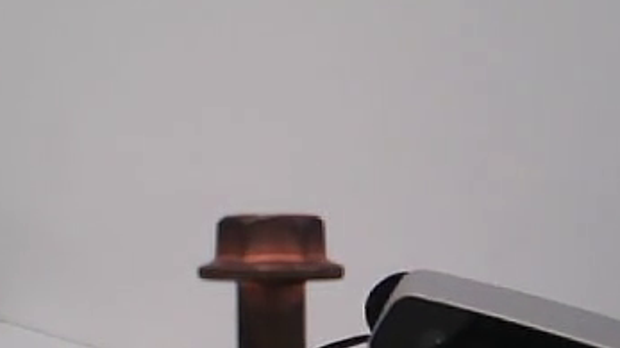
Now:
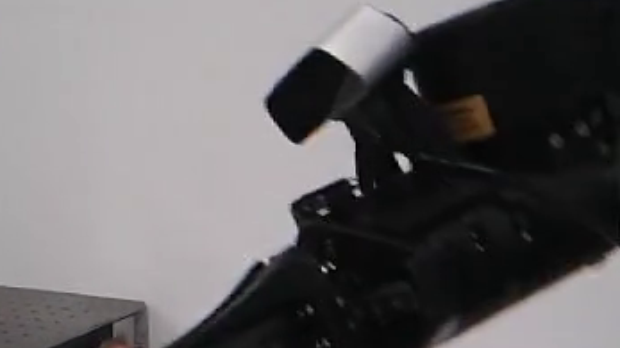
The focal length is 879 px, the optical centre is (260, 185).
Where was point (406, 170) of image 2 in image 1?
moved
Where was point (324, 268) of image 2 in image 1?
moved
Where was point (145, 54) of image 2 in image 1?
out of view
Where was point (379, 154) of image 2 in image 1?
moved
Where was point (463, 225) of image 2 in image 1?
moved
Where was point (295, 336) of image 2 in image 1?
moved
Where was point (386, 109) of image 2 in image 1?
moved
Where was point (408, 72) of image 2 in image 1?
moved
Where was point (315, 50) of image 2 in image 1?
moved
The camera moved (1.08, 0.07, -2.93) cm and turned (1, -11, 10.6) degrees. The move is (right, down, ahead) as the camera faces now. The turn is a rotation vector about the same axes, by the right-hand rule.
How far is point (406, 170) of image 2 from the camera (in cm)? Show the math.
Same point in image 1: it moved, so can't triangulate
Depth by eye ≈ 33.6 cm
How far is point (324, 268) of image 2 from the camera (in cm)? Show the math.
Same point in image 1: it moved, so can't triangulate
Depth by eye ≈ 29.6 cm
